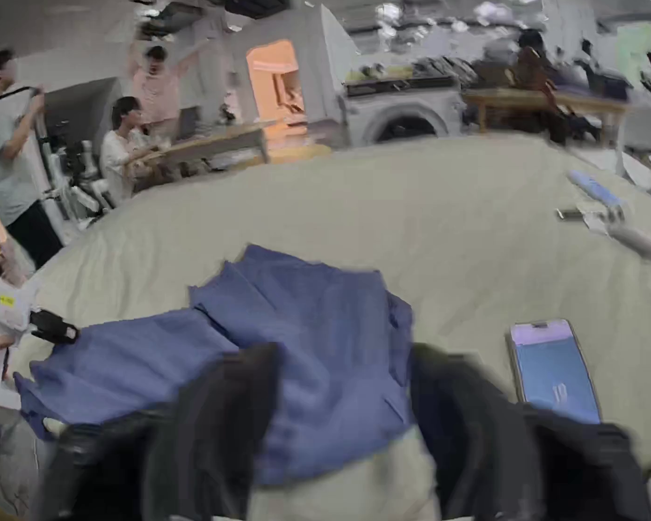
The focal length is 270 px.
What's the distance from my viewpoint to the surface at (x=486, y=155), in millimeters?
657 mm

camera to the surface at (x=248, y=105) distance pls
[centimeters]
545.4 cm

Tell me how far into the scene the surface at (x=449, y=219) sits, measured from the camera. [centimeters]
41.2 cm

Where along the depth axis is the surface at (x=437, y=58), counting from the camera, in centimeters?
117.4 cm

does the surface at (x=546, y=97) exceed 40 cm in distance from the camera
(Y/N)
Y

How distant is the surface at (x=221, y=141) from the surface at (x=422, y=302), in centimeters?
121.2 cm

